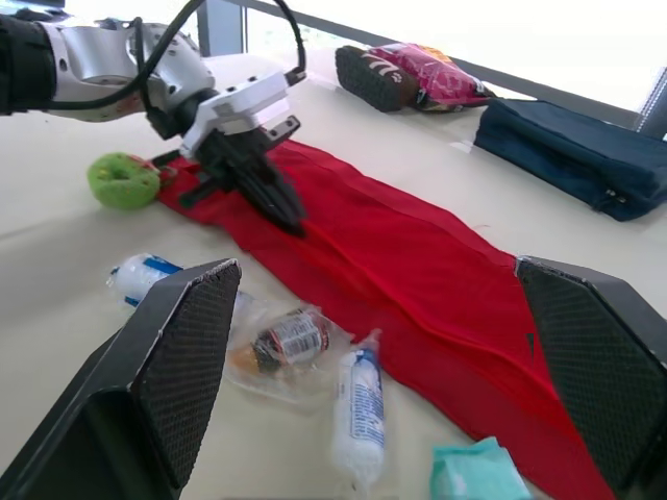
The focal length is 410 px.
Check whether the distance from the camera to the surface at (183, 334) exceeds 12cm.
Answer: nope
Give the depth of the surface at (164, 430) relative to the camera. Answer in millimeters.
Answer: 62mm
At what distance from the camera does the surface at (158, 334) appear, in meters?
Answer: 0.064m
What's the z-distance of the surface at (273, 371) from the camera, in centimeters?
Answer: 24.7cm
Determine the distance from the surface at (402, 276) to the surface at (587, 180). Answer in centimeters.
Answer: 30.1cm
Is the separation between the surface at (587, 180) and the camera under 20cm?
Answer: nope
